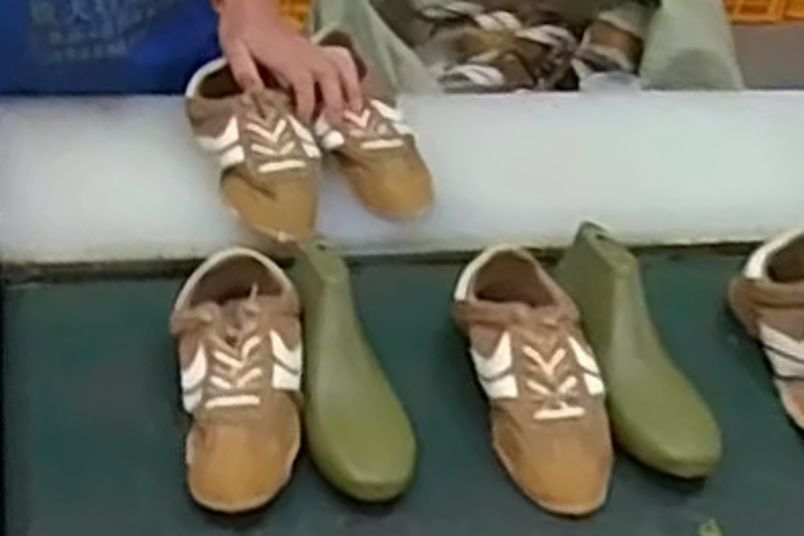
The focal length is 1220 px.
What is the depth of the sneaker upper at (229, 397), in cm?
92.1
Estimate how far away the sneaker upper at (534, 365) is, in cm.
95.2
